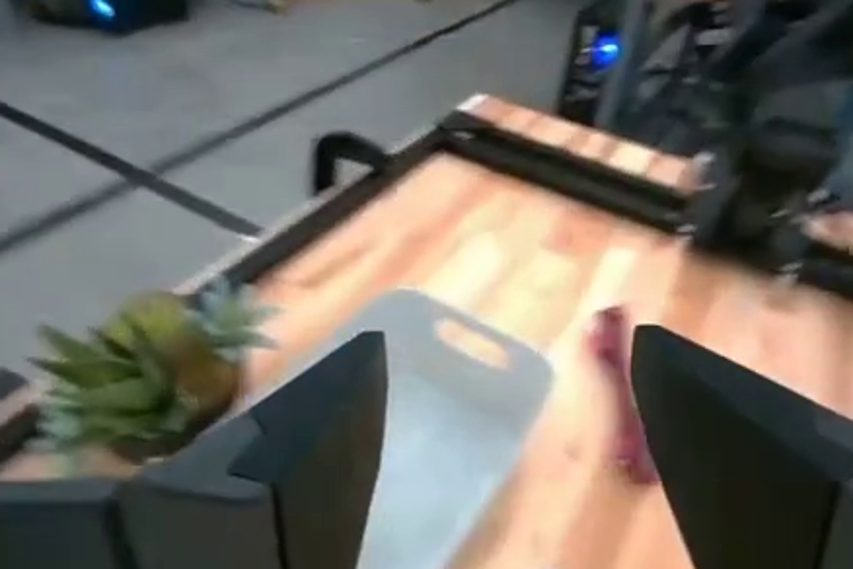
The lateral offset of the small green potted plant at pixel (147, 379) from the gripper fingertips is 18 centimeters left.
On the wrist cam picture, the small green potted plant at pixel (147, 379) is away from where the fingers aim, vertically, by 13 centimeters down.
The fingertips would draw level with the small green potted plant at pixel (147, 379) after a forward move of 20 centimeters.
